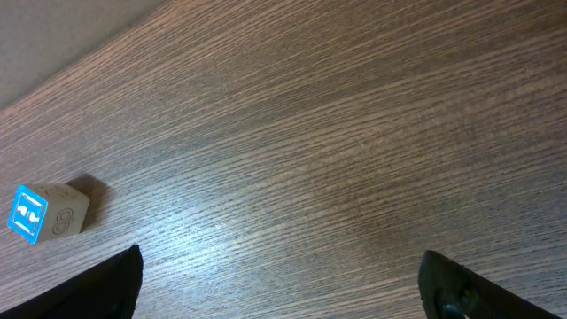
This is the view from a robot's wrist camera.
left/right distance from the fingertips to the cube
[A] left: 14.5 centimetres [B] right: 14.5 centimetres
A
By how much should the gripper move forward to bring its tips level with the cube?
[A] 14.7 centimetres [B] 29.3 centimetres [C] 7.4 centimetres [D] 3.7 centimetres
C
